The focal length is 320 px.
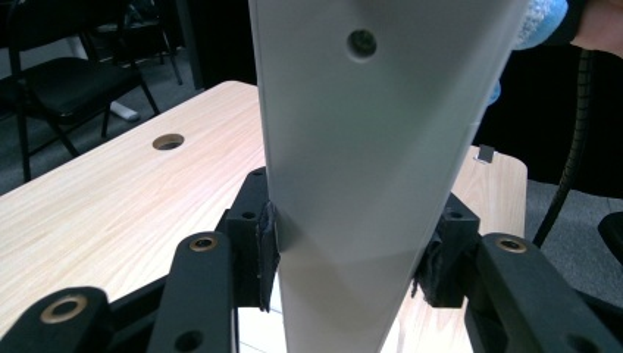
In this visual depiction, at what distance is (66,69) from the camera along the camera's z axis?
120.5 centimetres

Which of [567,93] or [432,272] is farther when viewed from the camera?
[567,93]

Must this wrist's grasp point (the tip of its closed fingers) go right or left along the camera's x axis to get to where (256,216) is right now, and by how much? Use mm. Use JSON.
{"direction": "left", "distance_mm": 23}

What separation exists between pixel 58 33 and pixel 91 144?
0.71 metres

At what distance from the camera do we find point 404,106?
0.193 ft

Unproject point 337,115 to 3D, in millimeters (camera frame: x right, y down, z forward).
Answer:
(5, -12, 62)

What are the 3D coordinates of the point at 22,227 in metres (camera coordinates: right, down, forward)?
(-0.337, 0.059, 0.369)

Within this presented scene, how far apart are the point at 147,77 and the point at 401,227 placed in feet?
8.06

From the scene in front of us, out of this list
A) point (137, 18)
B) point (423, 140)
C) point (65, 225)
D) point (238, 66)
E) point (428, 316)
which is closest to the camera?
point (423, 140)

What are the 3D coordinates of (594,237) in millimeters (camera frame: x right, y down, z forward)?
(1072, 230, 1199)

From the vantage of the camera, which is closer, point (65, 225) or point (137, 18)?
point (65, 225)

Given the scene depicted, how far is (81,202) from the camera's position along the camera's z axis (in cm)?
40.4

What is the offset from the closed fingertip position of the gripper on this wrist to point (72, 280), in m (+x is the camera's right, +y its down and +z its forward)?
(-0.250, 0.096, 0.204)

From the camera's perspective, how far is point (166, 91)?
6.522 feet

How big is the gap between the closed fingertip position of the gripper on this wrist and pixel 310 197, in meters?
0.04

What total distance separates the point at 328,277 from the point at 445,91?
6.0 centimetres

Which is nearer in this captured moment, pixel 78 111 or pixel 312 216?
pixel 312 216

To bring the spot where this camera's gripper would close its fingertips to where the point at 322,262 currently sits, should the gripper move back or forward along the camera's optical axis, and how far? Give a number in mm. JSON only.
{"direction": "back", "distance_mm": 25}

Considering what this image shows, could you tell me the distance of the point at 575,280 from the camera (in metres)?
1.06

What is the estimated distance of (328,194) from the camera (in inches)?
2.95

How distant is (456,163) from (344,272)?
0.04 m

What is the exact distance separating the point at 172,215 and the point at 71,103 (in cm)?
91.7

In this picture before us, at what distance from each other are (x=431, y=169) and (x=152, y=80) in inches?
94.52

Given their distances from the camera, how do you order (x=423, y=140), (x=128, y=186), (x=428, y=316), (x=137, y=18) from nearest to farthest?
(x=423, y=140) → (x=428, y=316) → (x=128, y=186) → (x=137, y=18)

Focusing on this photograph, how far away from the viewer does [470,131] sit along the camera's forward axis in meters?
0.06

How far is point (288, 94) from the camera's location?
61mm

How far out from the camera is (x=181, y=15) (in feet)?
4.81
